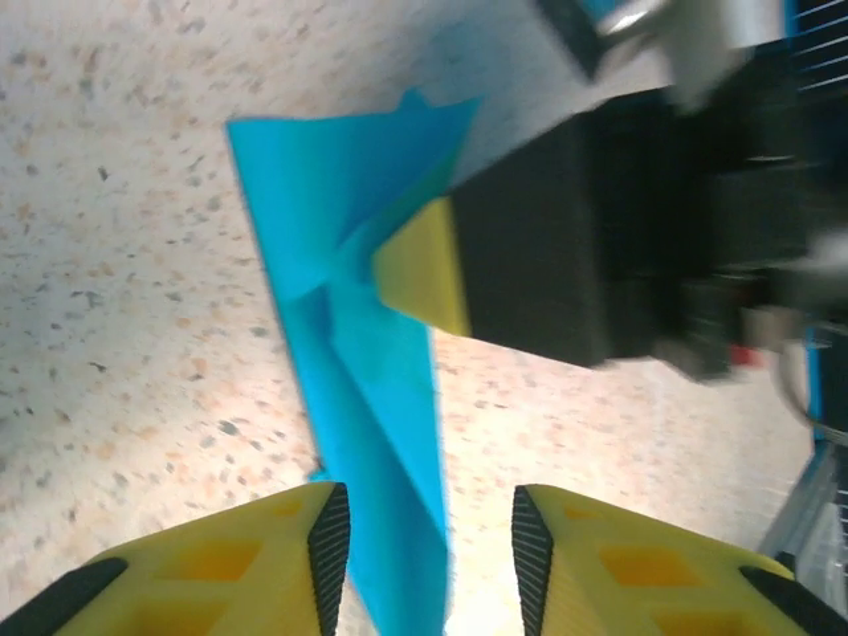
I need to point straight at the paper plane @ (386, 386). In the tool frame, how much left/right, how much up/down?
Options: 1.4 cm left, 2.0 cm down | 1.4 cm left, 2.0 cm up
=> 1.4 cm left, 2.0 cm down
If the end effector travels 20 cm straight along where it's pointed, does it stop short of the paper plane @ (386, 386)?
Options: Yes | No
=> No
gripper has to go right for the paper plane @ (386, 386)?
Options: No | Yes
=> No
